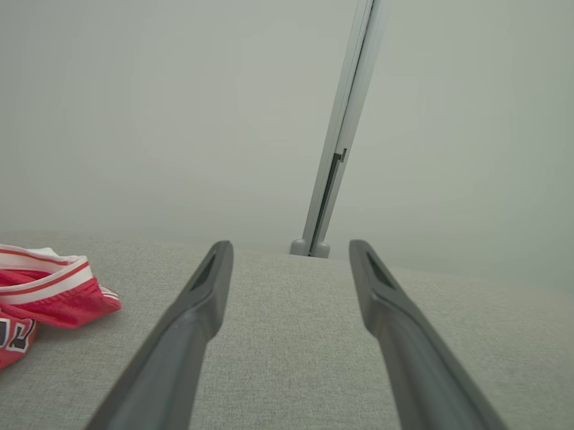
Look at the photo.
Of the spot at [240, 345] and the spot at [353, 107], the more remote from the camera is the spot at [353, 107].
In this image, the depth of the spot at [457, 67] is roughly 0.67 meters.
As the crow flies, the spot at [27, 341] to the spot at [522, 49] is 1.00 meters.
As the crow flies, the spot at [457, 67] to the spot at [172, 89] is 0.64 meters.
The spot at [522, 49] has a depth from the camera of 0.66 meters.
